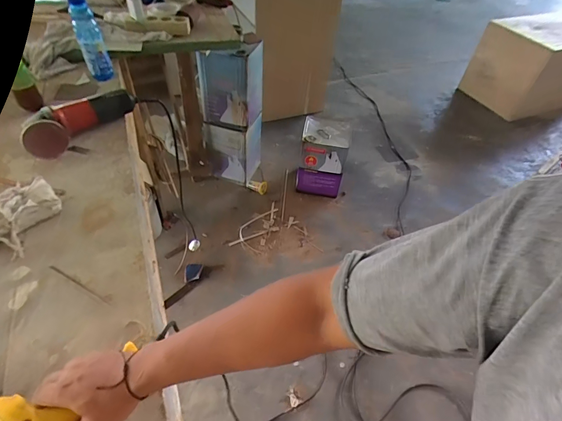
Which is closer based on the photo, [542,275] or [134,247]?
[542,275]

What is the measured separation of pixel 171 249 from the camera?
5.346 feet

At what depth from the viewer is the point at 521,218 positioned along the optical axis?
221 mm

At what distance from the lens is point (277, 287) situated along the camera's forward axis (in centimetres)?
36.3

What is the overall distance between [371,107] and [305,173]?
108.4 cm

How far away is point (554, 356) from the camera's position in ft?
0.623

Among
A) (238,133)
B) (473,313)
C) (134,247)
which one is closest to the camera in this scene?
(473,313)

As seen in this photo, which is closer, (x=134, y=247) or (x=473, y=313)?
(x=473, y=313)

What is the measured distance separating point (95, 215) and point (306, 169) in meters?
1.242

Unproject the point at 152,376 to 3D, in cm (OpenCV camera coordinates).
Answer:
(-13.5, 17.6, 36.6)

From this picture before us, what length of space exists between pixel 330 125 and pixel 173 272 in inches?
40.41

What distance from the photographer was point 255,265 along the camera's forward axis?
157.4cm

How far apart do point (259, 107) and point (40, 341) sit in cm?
162.0

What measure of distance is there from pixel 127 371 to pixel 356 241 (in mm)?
1408

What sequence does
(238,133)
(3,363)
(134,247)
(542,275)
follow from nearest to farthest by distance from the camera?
(542,275)
(3,363)
(134,247)
(238,133)

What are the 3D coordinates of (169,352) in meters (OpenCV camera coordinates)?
(-0.119, 0.152, 0.371)

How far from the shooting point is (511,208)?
22.9cm

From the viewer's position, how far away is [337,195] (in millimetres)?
1932

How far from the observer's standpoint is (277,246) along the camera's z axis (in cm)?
163.3

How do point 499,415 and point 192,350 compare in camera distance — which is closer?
point 499,415

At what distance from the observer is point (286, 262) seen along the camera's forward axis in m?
1.600

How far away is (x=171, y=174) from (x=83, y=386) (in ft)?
4.337

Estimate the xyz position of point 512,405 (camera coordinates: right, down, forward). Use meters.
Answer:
(0.153, 0.130, 0.230)
